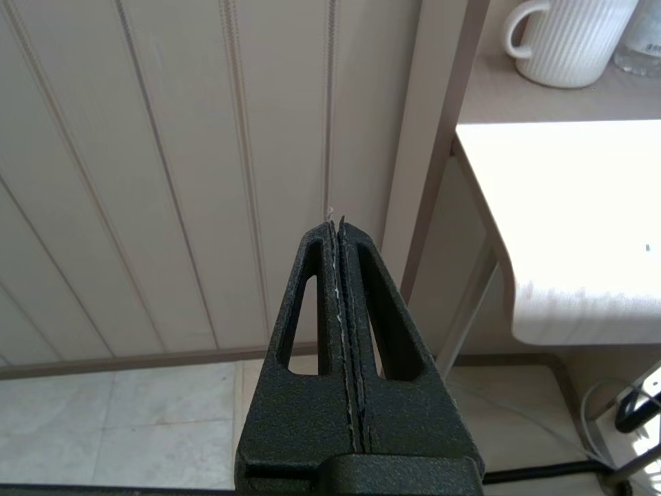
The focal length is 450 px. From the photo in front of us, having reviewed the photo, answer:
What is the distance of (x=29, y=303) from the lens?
0.938m

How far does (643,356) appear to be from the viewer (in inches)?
35.14

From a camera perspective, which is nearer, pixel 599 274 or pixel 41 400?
pixel 599 274

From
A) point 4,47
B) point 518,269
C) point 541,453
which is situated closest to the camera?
point 518,269

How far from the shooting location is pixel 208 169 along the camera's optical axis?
2.303 ft

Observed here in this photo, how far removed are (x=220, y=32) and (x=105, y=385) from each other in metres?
0.899

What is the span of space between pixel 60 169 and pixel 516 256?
676mm

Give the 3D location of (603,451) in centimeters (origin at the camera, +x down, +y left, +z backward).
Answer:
(44.2, -59.1, -100.0)

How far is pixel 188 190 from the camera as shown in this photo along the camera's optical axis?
0.731 meters

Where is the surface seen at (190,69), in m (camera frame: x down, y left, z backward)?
(-0.235, 0.186, -0.579)

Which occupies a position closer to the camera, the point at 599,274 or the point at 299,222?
the point at 599,274

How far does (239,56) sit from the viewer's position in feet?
1.873

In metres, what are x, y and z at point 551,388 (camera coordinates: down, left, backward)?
(0.335, -0.525, -1.094)

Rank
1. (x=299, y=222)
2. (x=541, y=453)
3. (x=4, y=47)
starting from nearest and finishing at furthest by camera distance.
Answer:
(x=4, y=47)
(x=299, y=222)
(x=541, y=453)

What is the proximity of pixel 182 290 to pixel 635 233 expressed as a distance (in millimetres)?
810

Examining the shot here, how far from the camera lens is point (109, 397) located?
1038 millimetres

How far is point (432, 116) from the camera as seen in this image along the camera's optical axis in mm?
496

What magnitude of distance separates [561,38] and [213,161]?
0.478 metres

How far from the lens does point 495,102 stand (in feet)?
1.537

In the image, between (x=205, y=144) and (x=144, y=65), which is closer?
(x=144, y=65)

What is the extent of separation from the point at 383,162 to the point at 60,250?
2.056ft

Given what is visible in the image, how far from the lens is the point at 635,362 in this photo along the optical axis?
90.4 cm

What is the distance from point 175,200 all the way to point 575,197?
59.3 centimetres
